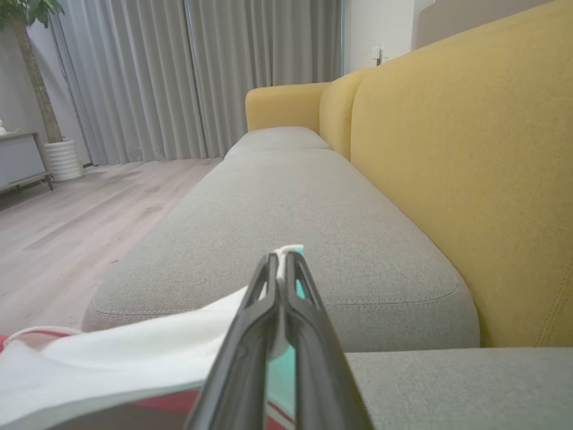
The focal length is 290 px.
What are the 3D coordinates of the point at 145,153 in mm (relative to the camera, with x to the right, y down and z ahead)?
(-1684, -733, 3517)

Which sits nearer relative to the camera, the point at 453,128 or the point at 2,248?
the point at 453,128

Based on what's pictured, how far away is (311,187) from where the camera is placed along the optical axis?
724 millimetres

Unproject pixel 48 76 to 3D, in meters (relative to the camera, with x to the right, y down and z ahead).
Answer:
(-2.429, -1.423, 2.968)

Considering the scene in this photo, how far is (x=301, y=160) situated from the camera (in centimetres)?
106.1

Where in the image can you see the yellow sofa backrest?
(493, 179)

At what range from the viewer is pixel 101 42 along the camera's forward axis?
311.0 cm

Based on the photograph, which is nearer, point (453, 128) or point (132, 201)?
point (453, 128)

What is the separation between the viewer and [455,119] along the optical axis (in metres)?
0.488

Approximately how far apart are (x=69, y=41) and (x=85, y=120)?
2.606 feet

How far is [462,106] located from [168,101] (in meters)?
3.427

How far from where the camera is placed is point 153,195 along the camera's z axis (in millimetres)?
2118

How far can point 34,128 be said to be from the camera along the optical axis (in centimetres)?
275.2

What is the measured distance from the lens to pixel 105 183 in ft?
8.526

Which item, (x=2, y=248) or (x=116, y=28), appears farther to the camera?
(x=116, y=28)

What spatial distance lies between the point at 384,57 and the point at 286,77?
1.653 meters

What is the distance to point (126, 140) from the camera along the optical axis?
3462mm

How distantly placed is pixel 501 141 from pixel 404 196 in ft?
1.021

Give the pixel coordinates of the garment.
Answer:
(134, 352)
